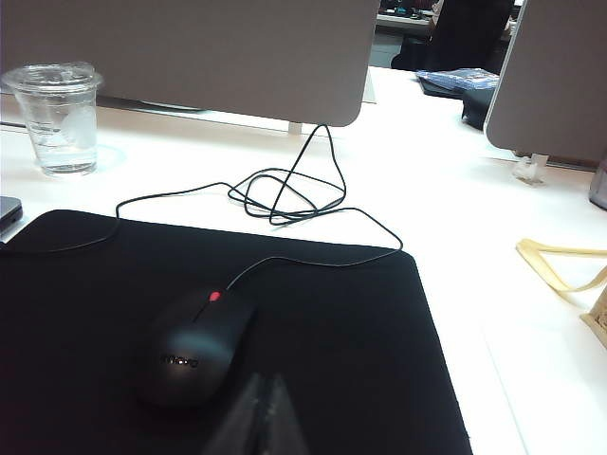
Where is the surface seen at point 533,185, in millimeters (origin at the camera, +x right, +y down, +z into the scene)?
(326, -59, 629)

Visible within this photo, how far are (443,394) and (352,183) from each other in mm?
329

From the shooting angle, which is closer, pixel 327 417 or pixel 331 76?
pixel 327 417

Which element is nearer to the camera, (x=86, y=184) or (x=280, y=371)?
(x=280, y=371)

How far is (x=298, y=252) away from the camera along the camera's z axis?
40.3 centimetres

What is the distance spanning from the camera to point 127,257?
369 mm

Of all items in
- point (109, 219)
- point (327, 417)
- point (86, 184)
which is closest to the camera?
point (327, 417)

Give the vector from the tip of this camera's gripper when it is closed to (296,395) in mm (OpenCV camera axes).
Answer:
(1, 68, 171)

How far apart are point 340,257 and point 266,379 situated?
0.157 meters

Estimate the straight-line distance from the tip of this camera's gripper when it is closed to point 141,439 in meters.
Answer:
0.177

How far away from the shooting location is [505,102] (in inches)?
25.53

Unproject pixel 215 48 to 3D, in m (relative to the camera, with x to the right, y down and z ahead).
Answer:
(-0.140, -0.266, 0.649)

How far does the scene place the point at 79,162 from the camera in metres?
0.492

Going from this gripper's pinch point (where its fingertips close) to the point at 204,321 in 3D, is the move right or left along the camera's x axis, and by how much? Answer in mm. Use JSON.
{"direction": "left", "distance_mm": 58}

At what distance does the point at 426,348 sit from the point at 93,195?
36.7cm

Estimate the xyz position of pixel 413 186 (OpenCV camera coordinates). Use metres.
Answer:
(0.141, -0.054, 0.581)

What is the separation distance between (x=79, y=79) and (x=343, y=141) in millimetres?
389

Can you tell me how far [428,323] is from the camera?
34.0 cm

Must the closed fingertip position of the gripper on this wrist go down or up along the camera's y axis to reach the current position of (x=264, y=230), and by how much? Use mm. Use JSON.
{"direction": "up", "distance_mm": 32}

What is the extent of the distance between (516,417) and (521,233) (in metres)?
0.272

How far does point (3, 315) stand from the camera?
29.8 centimetres

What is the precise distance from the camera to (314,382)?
0.909 feet

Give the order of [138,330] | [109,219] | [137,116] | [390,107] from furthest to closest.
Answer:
[390,107], [137,116], [109,219], [138,330]

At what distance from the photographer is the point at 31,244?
1.210ft

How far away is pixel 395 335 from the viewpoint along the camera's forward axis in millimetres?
324

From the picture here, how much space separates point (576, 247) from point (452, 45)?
2.453m

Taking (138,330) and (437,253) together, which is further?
(437,253)
